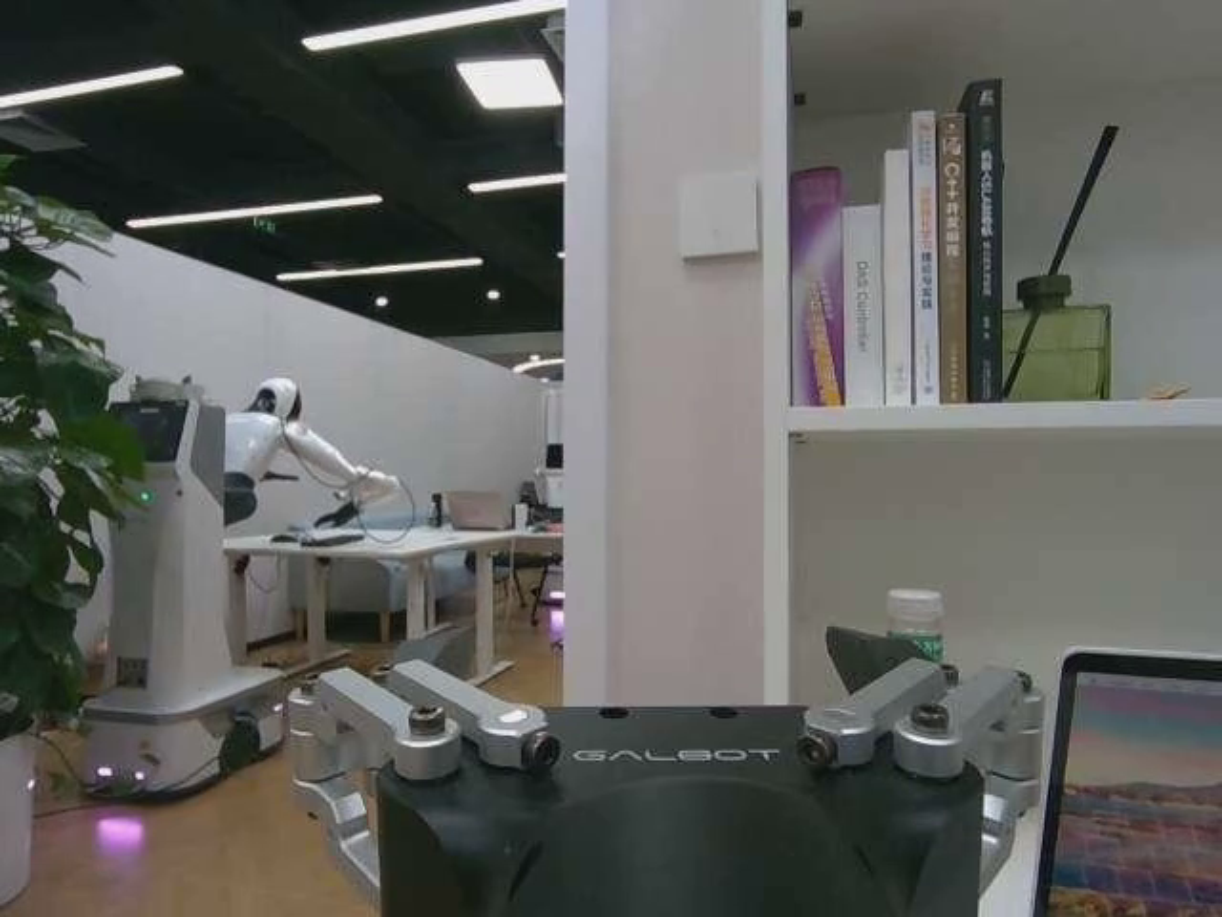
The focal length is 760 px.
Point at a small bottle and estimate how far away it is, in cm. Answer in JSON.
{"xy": [913, 610], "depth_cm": 56.4}
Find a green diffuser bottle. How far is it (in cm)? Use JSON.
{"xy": [1054, 342], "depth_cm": 62.2}
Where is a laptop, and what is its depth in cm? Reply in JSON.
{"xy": [1131, 845], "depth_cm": 39.3}
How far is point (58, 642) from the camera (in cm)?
179.7
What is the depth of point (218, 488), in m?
2.511
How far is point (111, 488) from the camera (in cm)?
195.6
